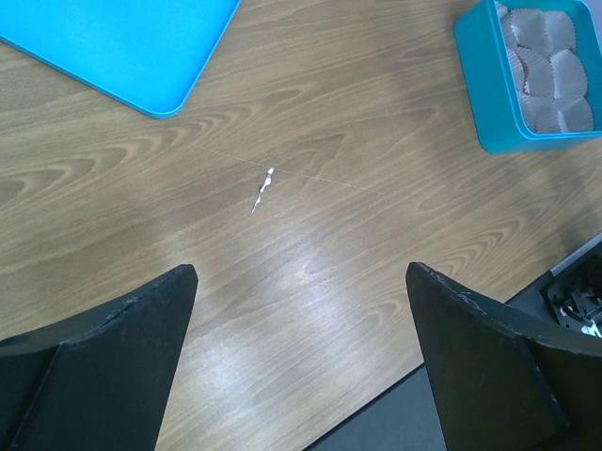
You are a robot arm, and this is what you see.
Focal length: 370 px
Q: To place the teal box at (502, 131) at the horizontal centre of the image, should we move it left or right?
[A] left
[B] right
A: A
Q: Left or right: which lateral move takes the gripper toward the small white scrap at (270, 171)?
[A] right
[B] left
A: B
